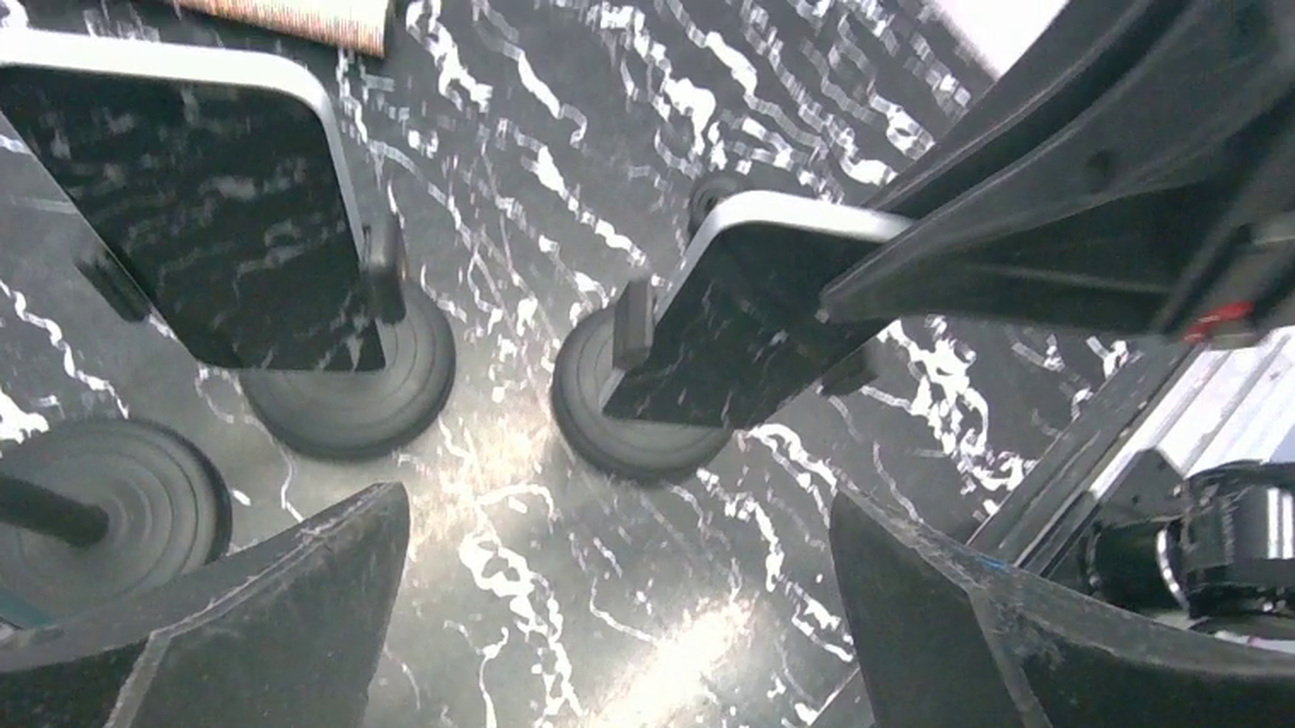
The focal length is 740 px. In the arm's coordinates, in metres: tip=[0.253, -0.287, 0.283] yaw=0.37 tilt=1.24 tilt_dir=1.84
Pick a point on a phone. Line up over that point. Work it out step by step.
Phone: pixel (181, 135)
Where the gripper would land: (489, 612)
Offset right in the picture ≈ -0.100 m
Offset up in the picture ≈ 0.085 m
Picture right, in the arm's axes = (cos(yaw), sin(yaw)) = (cos(0.37), sin(0.37)) = (0.932, 0.362)
Picture up, in the arm's axes = (-sin(yaw), cos(yaw)) = (-0.362, 0.932)
Move = offset right × picture right + offset up × picture up = -0.100 × (0.932, 0.362) + 0.085 × (-0.362, 0.932) = (-0.124, 0.043) m
Goal = tip + move = (0.253, -0.287) + (-0.124, 0.043) = (0.129, -0.244) m
Length of the move = √((-0.124)² + 0.043²) = 0.131 m
Lined up to begin with (within 0.02 m)? 0.131 ≥ 0.02, so no
